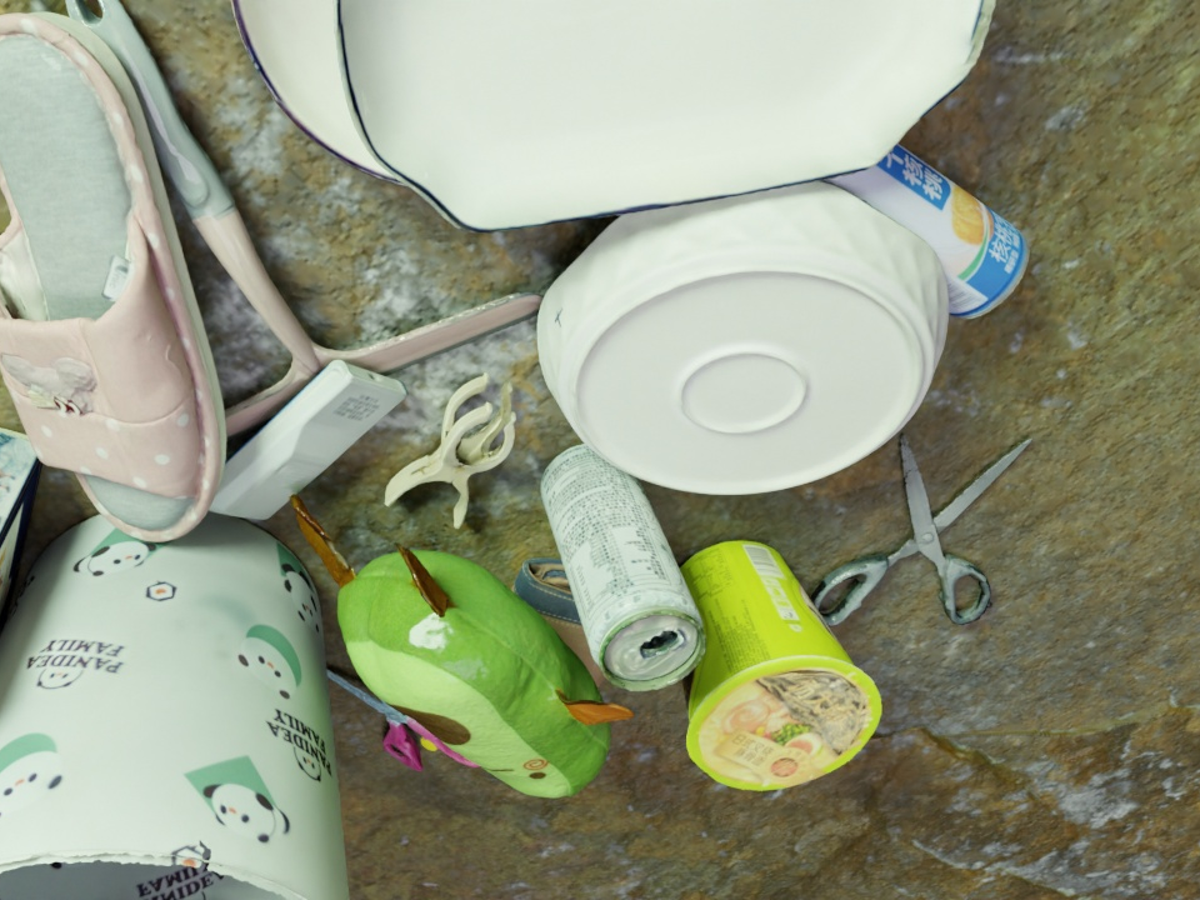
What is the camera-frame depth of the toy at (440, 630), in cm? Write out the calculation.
Edges: (290, 500), (602, 766)
Physical span parallel to the image plane ≈ 22.8 cm
Span in pixels = sqrt((602 - 290)^2 + (766 - 500)^2) = 410 px
Focal length ≈ 1150 px
Distance = focal length * physical span / span in pixels = 1150 * 22.8 / 410 = 64.0 cm
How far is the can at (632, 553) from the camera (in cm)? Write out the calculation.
Edges: (566, 450), (668, 686)
Physical span parallel to the image plane ≈ 14.0 cm
Span in pixels = sqrt((668 - 566)^2 + (686 - 450)^2) = 257 px
Distance = focal length * physical span / span in pixels = 1150 * 14.0 / 257 = 62.6 cm
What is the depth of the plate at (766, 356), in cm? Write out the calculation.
Edges: (535, 332), (945, 332)
Physical span parallel to the image plane ≈ 20.9 cm
Span in pixels = 945 - 535 = 410 px
Distance = focal length * physical span / span in pixels = 1150 * 20.9 / 410 = 58.6 cm
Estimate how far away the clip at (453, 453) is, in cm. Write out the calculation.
Edges: (476, 377), (391, 504)
Physical span parallel to the image plane ≈ 8.6 cm
Span in pixels = sqrt((476 - 391)^2 + (504 - 377)^2) = 153 px
Distance = focal length * physical span / span in pixels = 1150 * 8.6 / 153 = 64.6 cm
